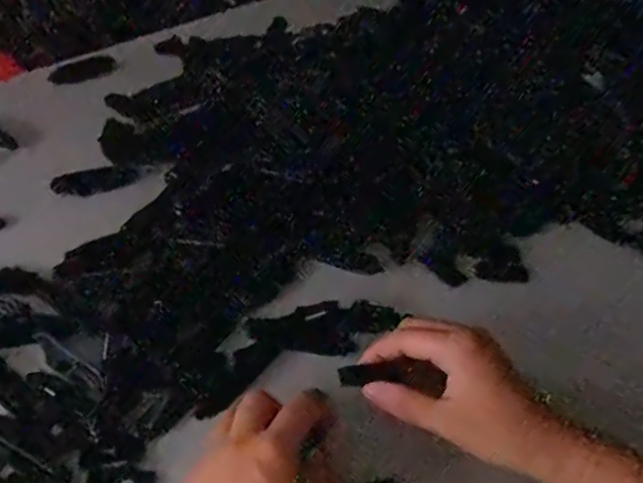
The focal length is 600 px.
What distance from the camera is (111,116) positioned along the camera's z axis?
2.068ft

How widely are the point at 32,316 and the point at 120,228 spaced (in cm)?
10.9

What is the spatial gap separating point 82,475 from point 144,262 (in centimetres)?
17.2

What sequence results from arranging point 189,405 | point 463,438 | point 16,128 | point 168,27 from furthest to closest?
point 168,27, point 16,128, point 189,405, point 463,438

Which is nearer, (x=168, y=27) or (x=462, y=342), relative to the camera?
(x=462, y=342)

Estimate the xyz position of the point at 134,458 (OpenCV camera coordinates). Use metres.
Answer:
(-0.119, 0.138, 0.372)

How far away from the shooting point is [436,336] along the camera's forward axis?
37.7cm

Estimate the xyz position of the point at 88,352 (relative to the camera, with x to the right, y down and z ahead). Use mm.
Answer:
(-168, 80, 418)

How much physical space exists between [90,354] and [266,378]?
0.421 feet

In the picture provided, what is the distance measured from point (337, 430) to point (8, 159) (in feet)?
1.446

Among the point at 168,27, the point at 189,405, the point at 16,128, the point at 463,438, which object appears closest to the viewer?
the point at 463,438

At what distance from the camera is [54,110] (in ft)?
2.086

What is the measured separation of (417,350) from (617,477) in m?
0.120

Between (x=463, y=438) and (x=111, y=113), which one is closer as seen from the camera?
(x=463, y=438)

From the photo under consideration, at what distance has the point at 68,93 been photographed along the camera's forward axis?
655 millimetres

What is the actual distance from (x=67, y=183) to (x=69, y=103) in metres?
0.132

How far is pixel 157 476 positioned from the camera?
1.208 ft

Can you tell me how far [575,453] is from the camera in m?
0.337

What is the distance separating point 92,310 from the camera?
0.442 meters

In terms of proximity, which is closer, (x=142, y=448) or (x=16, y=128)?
(x=142, y=448)

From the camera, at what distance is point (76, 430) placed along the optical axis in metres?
0.376

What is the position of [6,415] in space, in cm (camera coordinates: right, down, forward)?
(-21.2, 11.7, 38.5)

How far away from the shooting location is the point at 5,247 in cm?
50.3
